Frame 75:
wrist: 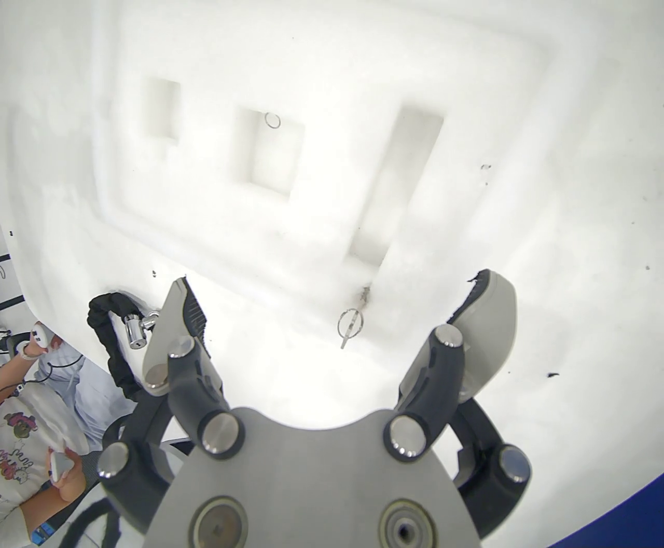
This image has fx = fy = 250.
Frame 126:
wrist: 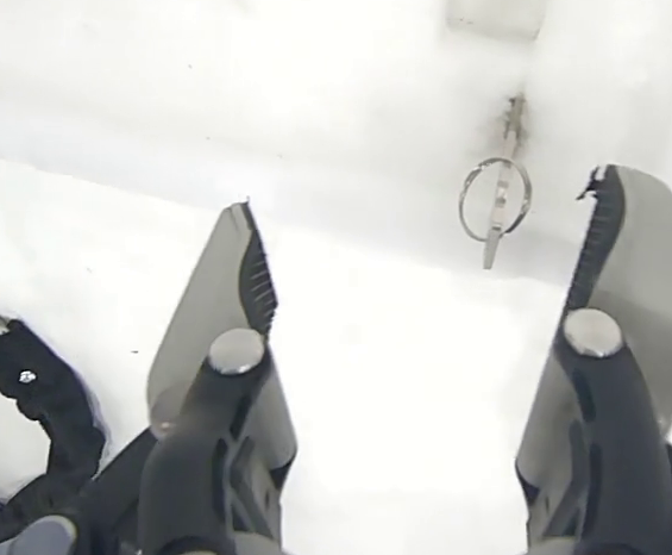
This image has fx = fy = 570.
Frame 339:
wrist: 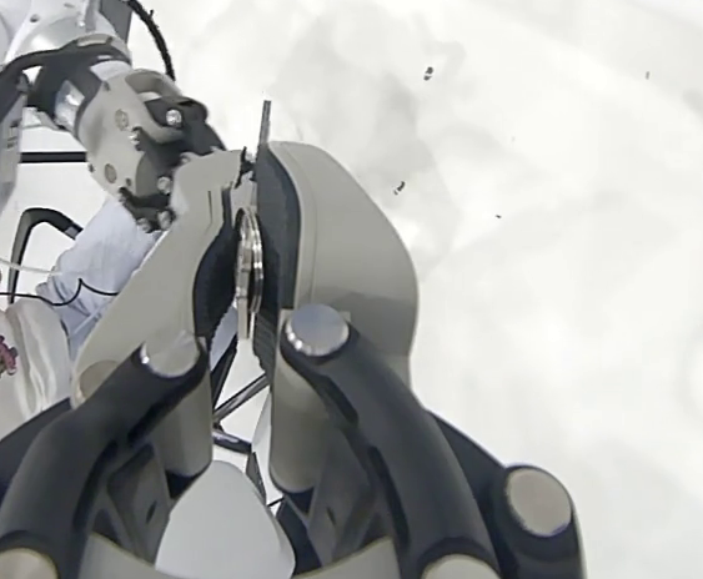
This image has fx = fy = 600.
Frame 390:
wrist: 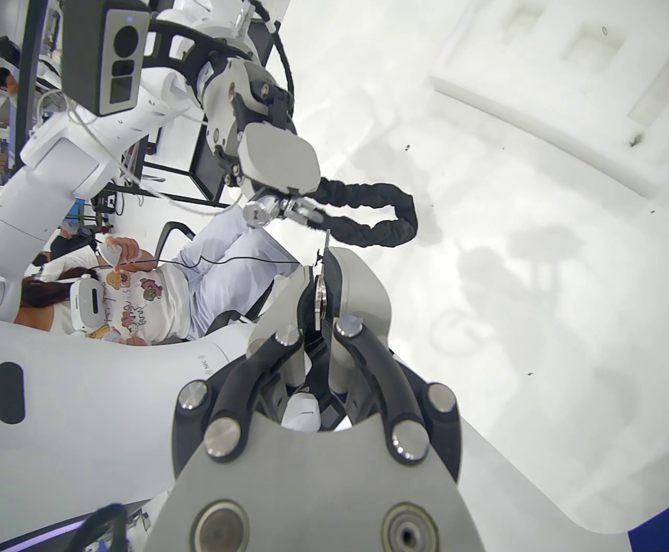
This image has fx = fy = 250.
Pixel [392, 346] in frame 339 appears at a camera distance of 10 cm.
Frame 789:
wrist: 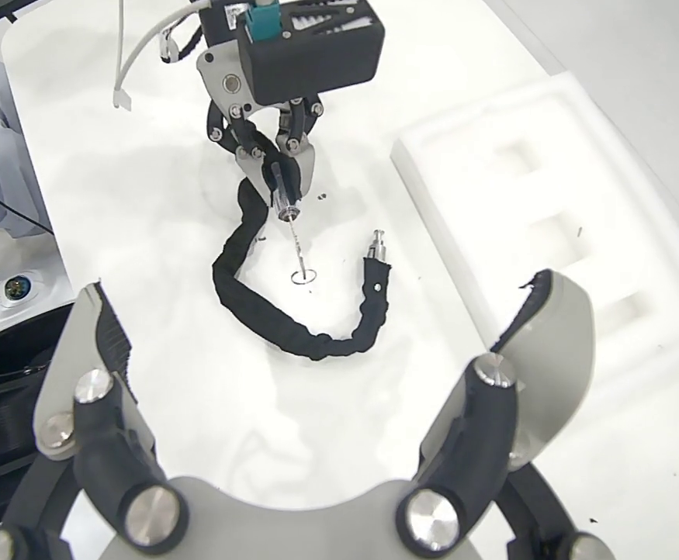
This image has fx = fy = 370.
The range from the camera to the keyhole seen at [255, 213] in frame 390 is 16 cm.
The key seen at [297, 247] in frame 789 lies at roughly 39 cm from the camera.
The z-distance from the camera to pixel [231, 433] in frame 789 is 35 cm.
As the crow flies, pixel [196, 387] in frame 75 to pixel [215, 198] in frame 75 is 14 cm.
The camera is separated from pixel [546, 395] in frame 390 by 29 cm.
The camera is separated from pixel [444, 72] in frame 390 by 32 cm.
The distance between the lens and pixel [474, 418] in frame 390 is 35 cm.
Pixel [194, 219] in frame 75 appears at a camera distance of 19 cm.
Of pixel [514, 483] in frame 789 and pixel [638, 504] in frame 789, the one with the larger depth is pixel [638, 504] in frame 789.
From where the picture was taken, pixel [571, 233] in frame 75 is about 14 cm away.
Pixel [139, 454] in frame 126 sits 9 cm from the camera.
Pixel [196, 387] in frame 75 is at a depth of 7 cm.
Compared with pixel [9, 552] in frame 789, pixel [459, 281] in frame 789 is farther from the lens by 32 cm.
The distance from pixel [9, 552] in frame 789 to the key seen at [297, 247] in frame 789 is 34 cm.
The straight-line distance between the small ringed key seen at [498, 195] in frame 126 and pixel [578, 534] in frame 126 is 9 cm.
